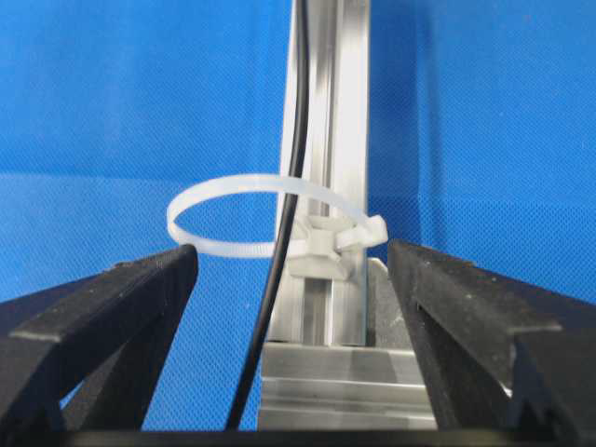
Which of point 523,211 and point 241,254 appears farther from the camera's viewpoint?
point 523,211

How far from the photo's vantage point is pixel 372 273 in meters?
0.189

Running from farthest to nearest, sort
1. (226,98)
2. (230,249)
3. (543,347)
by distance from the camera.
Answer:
1. (226,98)
2. (230,249)
3. (543,347)

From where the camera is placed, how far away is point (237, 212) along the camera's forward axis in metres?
0.225

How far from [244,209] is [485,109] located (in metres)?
0.104

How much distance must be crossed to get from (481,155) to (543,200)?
0.028 metres

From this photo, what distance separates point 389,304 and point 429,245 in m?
0.041

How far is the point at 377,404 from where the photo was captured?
173mm

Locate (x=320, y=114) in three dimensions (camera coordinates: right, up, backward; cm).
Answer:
(0.9, 4.1, -21.3)

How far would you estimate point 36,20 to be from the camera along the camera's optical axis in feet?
0.862

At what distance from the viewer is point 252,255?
0.178 metres

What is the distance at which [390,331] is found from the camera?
18.1 cm

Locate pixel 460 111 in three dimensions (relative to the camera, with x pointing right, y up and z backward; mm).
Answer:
(66, 48, -240)

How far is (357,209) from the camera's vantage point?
167mm

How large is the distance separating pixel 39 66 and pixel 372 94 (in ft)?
0.456

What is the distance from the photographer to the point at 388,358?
175 mm

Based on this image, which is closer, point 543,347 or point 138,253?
point 543,347

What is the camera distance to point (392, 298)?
0.610 ft

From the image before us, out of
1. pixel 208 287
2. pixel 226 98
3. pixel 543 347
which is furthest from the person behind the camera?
pixel 226 98

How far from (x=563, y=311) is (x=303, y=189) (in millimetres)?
79

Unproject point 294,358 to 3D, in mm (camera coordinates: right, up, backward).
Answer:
(0, -37, -175)

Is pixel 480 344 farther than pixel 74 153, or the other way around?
pixel 74 153

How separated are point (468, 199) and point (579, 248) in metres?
0.042
